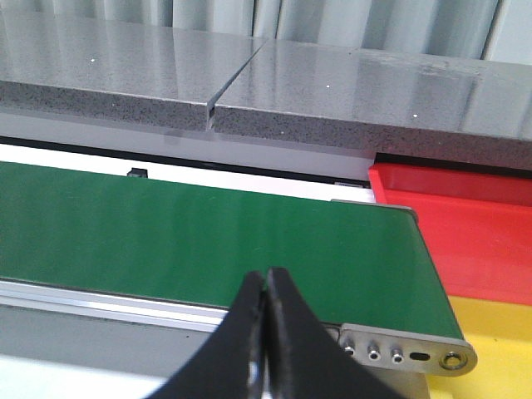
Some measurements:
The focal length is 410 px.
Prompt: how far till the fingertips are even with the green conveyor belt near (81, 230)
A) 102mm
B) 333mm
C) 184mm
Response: C

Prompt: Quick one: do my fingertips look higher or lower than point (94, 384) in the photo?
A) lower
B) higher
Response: B

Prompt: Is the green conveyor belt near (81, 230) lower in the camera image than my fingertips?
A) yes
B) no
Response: B

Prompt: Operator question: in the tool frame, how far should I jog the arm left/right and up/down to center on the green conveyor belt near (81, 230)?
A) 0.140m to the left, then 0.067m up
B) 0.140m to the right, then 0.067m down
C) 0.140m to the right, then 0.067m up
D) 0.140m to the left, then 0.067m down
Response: D

